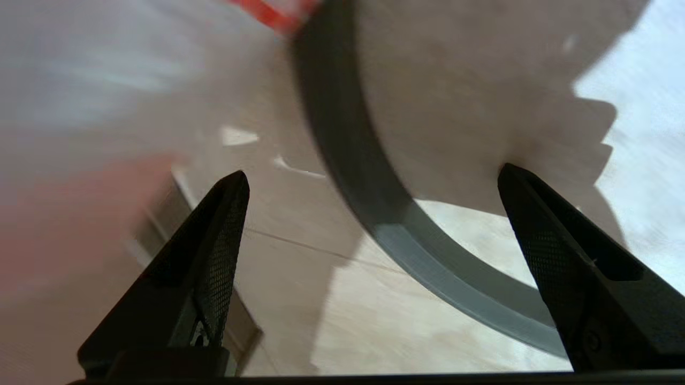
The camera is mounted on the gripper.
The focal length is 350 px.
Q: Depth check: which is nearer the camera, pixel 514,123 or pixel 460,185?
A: pixel 514,123
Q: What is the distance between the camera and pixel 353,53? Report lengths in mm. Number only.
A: 132
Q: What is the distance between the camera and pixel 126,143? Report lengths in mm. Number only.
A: 193
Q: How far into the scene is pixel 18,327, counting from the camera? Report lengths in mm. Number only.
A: 171
